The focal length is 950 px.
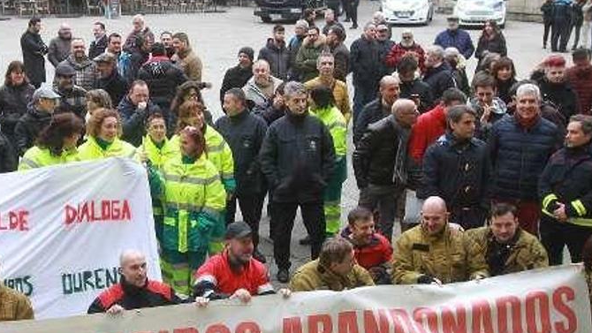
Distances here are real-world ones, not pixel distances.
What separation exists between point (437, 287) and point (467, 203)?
72.2 inches

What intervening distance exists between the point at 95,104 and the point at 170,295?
124 inches

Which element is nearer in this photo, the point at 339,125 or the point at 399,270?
the point at 399,270

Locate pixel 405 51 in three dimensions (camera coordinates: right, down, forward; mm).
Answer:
(1495, -1575, 13119)

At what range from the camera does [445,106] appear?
27.5 ft

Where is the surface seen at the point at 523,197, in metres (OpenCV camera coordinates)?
(1.83, 0.25, 7.69)

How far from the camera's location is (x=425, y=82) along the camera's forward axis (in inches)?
427

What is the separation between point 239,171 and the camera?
28.2ft

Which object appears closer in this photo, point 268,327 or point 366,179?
point 268,327

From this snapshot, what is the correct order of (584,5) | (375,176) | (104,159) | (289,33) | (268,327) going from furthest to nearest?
(289,33) > (584,5) > (375,176) > (104,159) > (268,327)

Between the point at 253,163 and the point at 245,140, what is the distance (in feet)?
0.74

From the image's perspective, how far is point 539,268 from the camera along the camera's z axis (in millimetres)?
6384

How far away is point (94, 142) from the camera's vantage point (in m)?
7.68

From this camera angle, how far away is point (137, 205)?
717 cm

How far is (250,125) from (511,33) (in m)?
25.2

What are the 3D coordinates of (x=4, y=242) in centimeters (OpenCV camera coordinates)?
(-211, 55, 682)

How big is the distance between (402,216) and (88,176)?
141 inches

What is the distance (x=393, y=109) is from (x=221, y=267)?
2709 mm

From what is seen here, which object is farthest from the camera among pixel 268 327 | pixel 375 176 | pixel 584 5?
pixel 584 5

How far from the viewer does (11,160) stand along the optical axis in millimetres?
8170

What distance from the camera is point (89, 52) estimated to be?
15.0 metres

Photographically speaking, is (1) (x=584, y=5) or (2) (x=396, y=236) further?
(1) (x=584, y=5)

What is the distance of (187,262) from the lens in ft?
24.7
